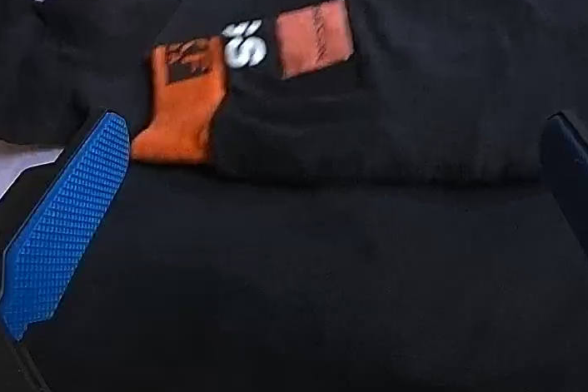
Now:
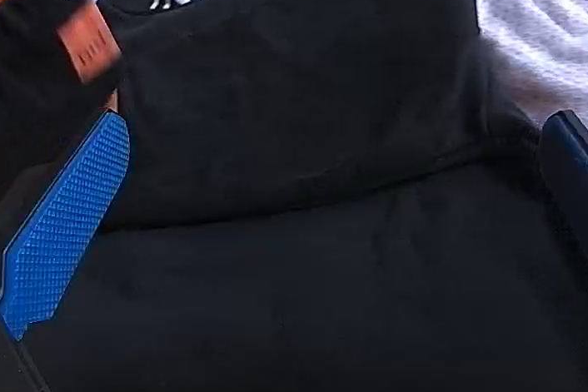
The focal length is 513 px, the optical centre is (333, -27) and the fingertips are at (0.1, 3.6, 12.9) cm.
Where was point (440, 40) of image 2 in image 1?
out of view
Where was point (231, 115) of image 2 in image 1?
[497, 72]
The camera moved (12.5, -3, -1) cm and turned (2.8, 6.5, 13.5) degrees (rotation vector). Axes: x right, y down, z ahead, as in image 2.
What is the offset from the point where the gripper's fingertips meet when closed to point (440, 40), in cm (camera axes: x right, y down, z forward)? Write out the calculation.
Same point in image 1: out of view, so can't triangulate
Estimated depth: about 24.9 cm
Right of the camera = (x - centre x) * depth / focal length = (440 - 333) * 24.9 / 513 = 5.2 cm
Down from the camera = (y - centre y) * depth / focal length = (40 - (-27)) * 24.9 / 513 = 3.3 cm
From the fingertips = (right, down, depth) - fingertips = (5.2, 3.3, 24.9) - (0.1, 3.6, 12.9) = (5.1, -0.3, 12.0) cm
Is that point where the fingertips would close? no
